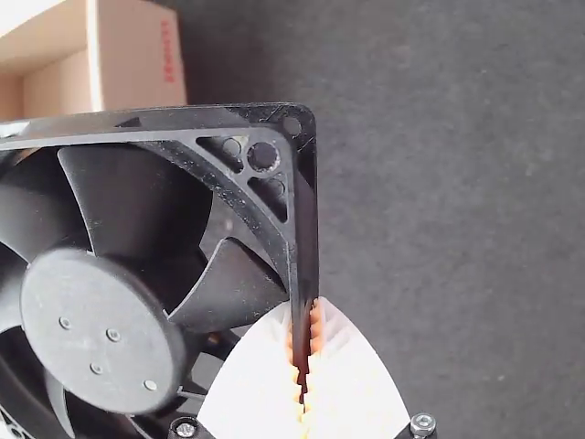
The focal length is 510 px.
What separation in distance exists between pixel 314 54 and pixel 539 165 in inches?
5.75

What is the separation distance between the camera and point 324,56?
0.281 meters

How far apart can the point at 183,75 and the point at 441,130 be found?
0.544 feet

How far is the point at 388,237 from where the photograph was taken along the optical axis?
286 millimetres

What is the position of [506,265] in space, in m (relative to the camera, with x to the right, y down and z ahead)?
(0.118, 0.020, 0.265)

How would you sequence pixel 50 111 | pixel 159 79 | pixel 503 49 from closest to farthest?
pixel 503 49 → pixel 159 79 → pixel 50 111

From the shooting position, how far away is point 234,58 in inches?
11.76

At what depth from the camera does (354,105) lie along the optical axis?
28.1 centimetres

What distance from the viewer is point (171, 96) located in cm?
29.2

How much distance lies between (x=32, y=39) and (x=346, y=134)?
8.76 inches

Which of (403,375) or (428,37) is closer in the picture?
(428,37)

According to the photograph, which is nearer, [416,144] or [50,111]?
[416,144]

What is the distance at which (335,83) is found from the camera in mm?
282

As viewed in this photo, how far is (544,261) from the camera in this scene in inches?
10.13

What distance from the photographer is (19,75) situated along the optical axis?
34.5cm

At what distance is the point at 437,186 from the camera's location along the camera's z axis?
27.3 cm

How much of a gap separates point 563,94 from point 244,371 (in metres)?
0.233

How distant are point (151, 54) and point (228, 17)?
61mm

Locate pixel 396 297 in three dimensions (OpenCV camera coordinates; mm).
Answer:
(57, 39, 289)

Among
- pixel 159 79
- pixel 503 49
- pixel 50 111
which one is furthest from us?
pixel 50 111

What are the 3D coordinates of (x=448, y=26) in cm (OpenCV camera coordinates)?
(8.5, -11.7, 25.5)

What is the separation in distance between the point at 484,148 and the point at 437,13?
83 millimetres
